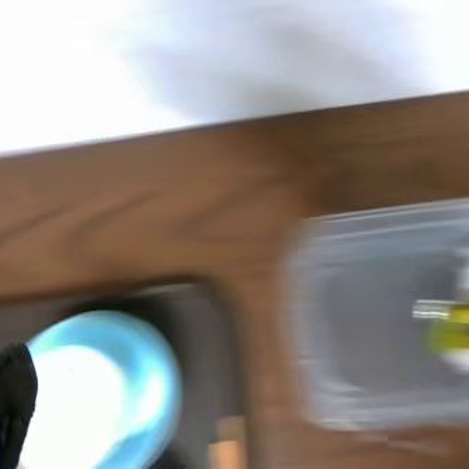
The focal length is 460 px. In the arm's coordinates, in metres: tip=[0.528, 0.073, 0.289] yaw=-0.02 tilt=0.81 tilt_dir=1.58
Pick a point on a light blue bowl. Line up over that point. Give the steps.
Light blue bowl: at (118, 335)
Where the gripper would land: (264, 392)
Offset right in the image ≈ -0.108 m
Offset up in the image ≈ 0.039 m
Image right, in the arm's axes = (cos(yaw), sin(yaw)) = (cos(-0.02), sin(-0.02)) = (1.000, -0.020)
Image up, in the arm's axes = (-sin(yaw), cos(yaw)) = (0.020, 1.000)
Move = offset right × image right + offset up × image up = -0.108 × (1.000, -0.020) + 0.039 × (0.020, 1.000) = (-0.107, 0.041) m
New position = tip + move = (0.528, 0.073) + (-0.107, 0.041) = (0.421, 0.114) m
Distance to move = √((-0.107)² + 0.041²) = 0.115 m
Already lined up (within 0.02 m)? 0.115 ≥ 0.02, so no
